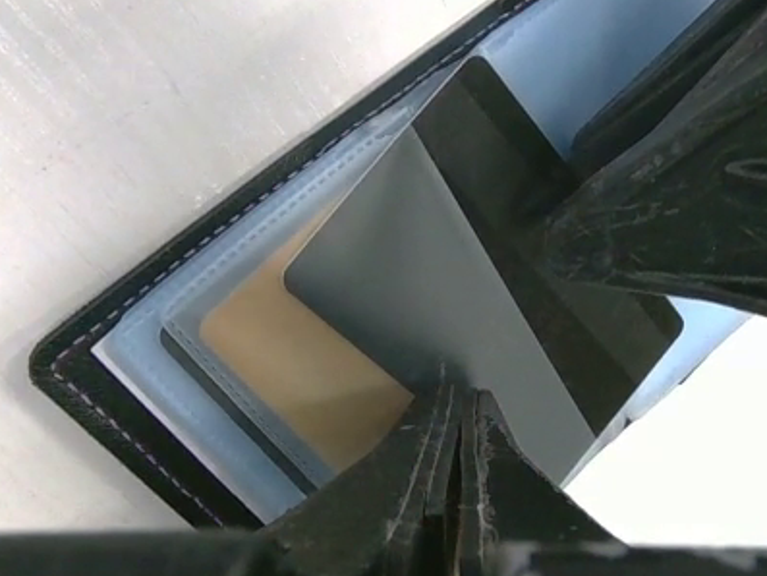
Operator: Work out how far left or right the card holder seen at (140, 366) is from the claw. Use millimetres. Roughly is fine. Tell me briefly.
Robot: Maybe 49 mm left.
